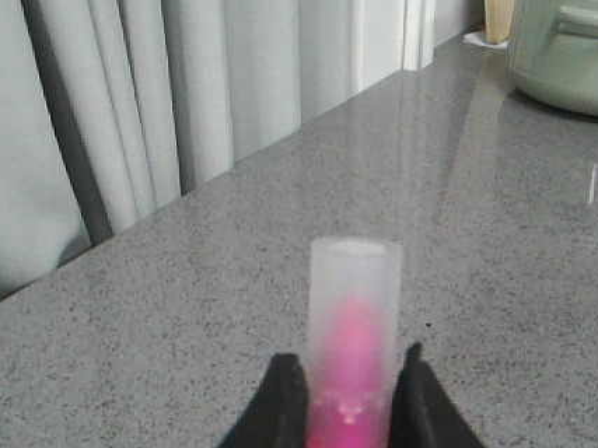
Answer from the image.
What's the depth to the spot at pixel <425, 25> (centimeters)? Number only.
83.9
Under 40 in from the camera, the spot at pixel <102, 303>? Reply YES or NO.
YES
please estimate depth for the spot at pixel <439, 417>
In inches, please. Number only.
3.6
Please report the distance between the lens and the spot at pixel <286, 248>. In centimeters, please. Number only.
51.5
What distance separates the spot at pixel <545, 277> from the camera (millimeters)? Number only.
473
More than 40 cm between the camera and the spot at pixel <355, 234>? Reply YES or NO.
YES
